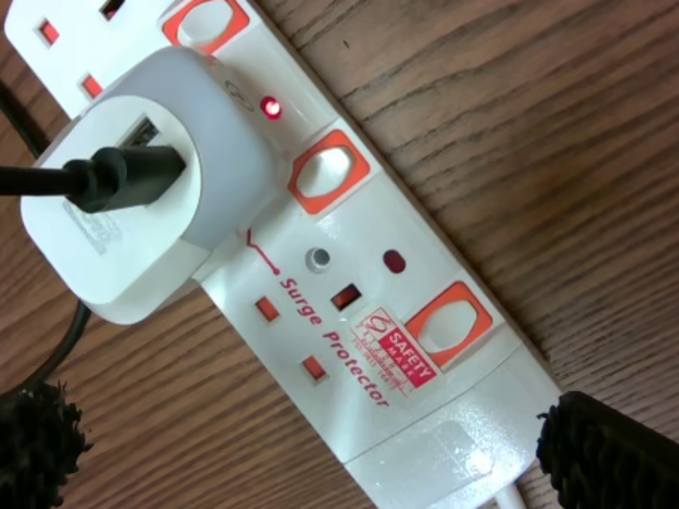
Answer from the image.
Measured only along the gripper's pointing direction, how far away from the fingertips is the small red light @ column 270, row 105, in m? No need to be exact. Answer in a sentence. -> The gripper's remaining advance to be level with the small red light @ column 270, row 105 is 0.07 metres.
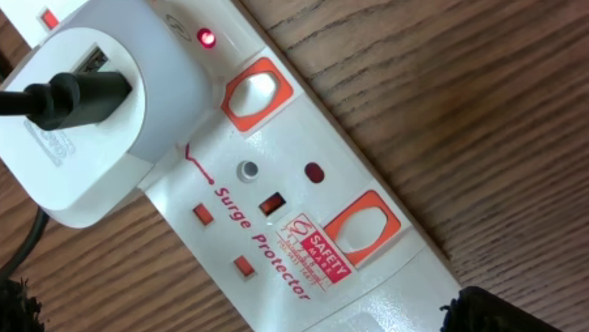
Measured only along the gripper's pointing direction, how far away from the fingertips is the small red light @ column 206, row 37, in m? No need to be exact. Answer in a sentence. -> The gripper's remaining advance to be level with the small red light @ column 206, row 37 is 0.06 metres.
